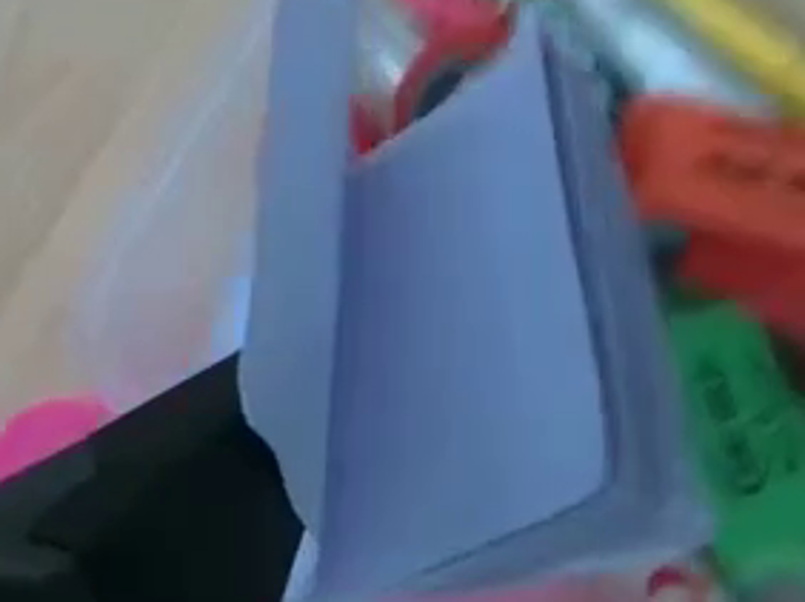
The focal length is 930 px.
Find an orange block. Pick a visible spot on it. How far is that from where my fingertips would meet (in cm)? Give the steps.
Where the fingertips would meet: at (600, 367), depth: about 11.0 cm
Orange block: at (740, 178), depth: about 15.0 cm
Forward = object depth - fingertip depth = 15.0 - 11.0 = 4.0 cm
Right of the fingertips: about 2.6 cm
Down from the fingertips: about -2.3 cm
Total distance = sqrt(forward^2 + right^2 + down^2) = sqrt(4.0^2 + 2.6^2 + (-2.3)^2) = 5.3 cm
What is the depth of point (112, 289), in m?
0.205
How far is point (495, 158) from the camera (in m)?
0.110
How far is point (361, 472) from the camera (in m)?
0.099
